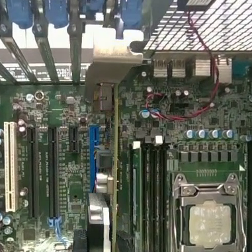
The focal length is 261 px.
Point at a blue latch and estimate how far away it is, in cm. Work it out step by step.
Position in the image: (19, 11)
Edges: (9, 12), (31, 10)
Apparent size = √((31 - 9)² + (12 - 10)²) = 22 px
Actual size ≈ 1.2 cm
Distance = focal length · actual size / apparent size = 261 · 1.2 / 22 = 14.2 cm
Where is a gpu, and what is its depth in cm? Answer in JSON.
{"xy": [100, 226], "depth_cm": 12.8}
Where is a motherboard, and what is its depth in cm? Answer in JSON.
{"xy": [42, 113], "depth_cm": 26.0}
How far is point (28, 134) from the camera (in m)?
0.255
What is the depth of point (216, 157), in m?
0.261
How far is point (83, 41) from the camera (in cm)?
16.1
